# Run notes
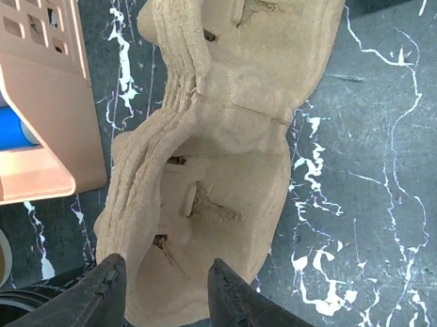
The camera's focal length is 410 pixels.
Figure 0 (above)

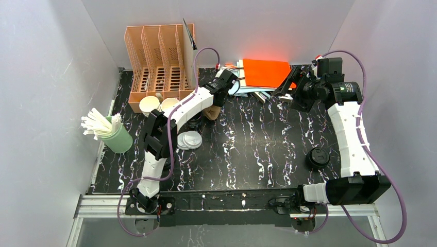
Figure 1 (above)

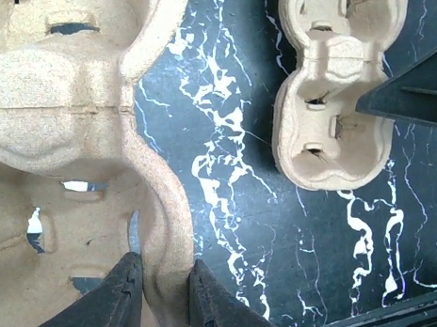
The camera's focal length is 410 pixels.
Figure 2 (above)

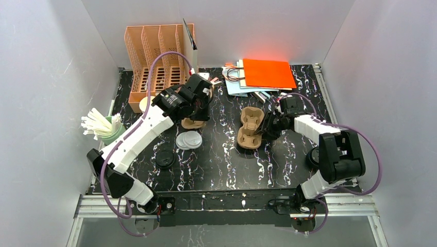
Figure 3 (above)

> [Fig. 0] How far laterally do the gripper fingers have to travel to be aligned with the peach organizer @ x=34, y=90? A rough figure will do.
Approximately 66 mm to the left.
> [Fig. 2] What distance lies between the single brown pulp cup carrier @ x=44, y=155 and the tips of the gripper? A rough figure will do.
That's about 57 mm.
